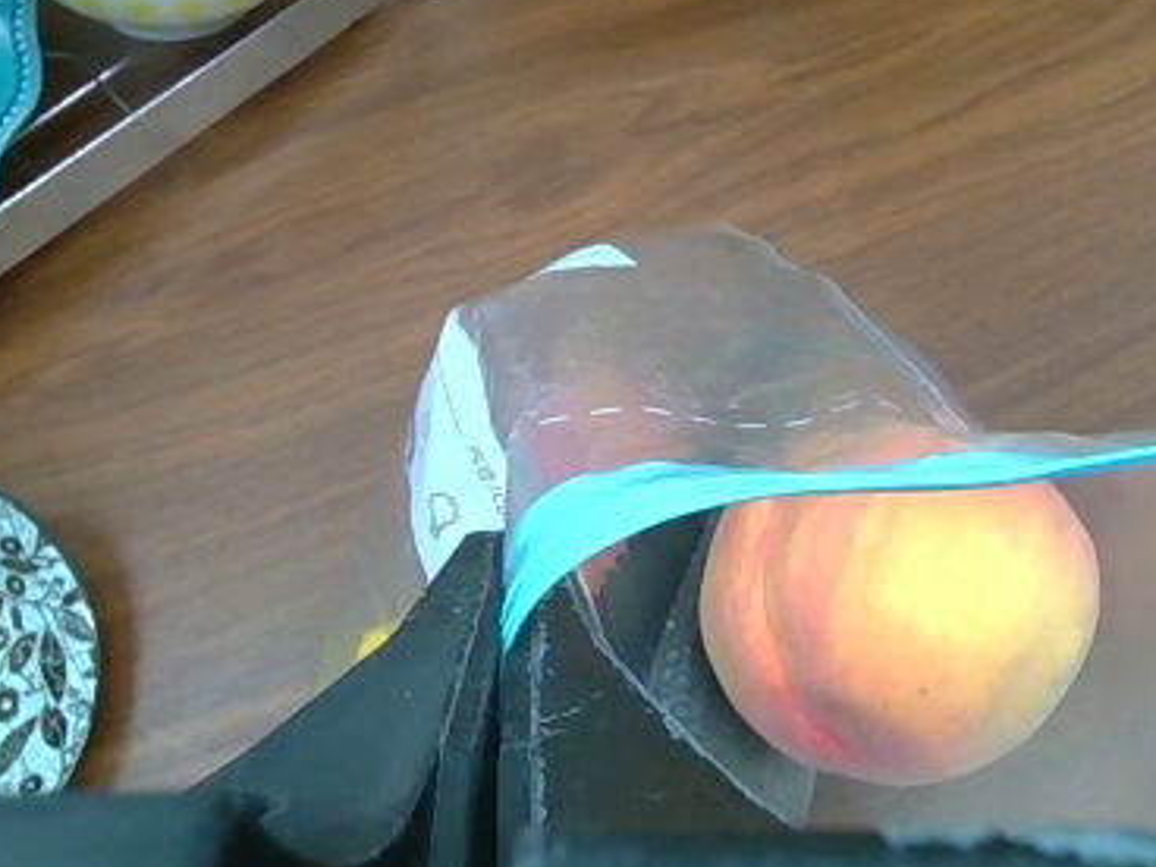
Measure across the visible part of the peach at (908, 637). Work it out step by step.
Physical span ≈ 7.6 cm
Edge pixels: (709, 649), (1095, 627)
Span in pixels = √((1095 − 709)² + (649 − 627)²) = 387 px
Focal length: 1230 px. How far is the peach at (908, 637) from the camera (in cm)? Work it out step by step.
Distance = focal length × physical span ÷ span in pixels = 1230 × 7.6 ÷ 387 = 24.2 cm
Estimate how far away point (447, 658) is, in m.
0.106
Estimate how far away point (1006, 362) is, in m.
0.397
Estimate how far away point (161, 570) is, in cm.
38.2
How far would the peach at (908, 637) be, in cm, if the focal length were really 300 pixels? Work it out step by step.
Distance = focal length × physical span ÷ span in pixels = 300 × 7.6 ÷ 387 = 5.9 cm
